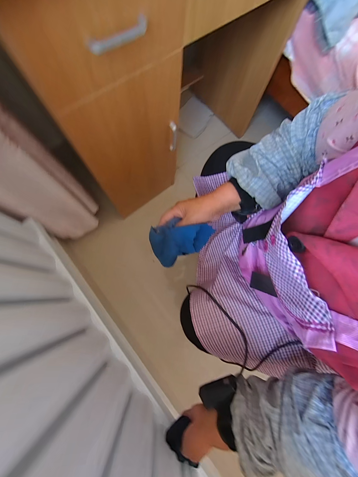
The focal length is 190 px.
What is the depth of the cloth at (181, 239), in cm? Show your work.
Opposite edges: (155, 255), (211, 226)
Actual size ≈ 13.1 cm
Apparent size = √((211 − 155)² + (255 − 226)²) = 63 px
Distance = focal length × actual size ÷ apparent size = 190 × 13.1 ÷ 63 = 39.5 cm
